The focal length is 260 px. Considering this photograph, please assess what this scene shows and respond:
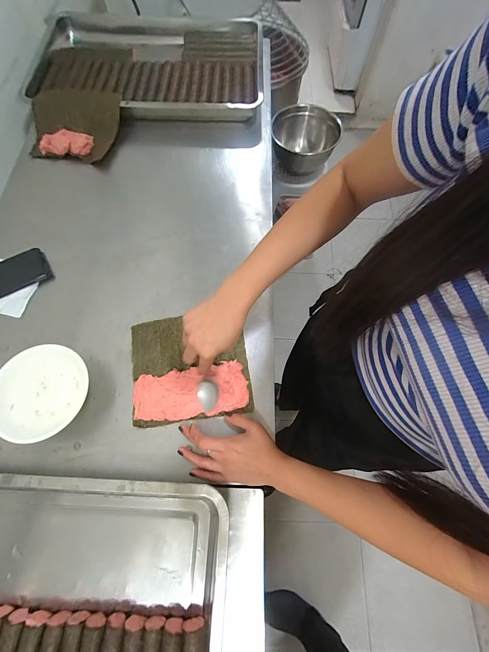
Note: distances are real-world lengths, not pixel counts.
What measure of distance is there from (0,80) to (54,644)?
41.52 inches

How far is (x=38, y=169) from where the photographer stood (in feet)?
1.980

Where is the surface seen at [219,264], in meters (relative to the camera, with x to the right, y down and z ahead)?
(-0.052, -0.124, 0.533)

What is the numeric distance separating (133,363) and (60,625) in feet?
1.118

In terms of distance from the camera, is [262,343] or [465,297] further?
[262,343]

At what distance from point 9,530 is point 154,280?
445 mm

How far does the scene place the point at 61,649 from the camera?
294 millimetres

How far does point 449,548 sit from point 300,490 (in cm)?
15.5

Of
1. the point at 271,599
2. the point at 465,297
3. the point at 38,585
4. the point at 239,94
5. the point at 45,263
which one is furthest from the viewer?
the point at 271,599

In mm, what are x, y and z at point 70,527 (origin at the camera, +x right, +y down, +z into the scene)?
(-250, 291, 356)

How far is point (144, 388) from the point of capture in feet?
1.399

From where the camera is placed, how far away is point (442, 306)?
6.03 inches

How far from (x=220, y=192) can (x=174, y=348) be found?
1.235 feet

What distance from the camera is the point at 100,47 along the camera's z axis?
0.773 metres

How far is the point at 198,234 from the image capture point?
561 mm

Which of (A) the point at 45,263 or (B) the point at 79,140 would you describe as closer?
(A) the point at 45,263

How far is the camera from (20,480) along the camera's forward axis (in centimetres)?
34.1

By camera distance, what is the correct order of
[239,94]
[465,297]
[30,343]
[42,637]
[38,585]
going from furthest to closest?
[239,94], [30,343], [38,585], [42,637], [465,297]

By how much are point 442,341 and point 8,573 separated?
0.584 meters

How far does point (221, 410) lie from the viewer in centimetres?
41.5

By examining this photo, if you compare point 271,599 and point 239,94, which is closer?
point 239,94

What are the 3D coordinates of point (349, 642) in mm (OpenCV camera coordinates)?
(358, 1085, 831)

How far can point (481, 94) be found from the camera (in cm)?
16.0
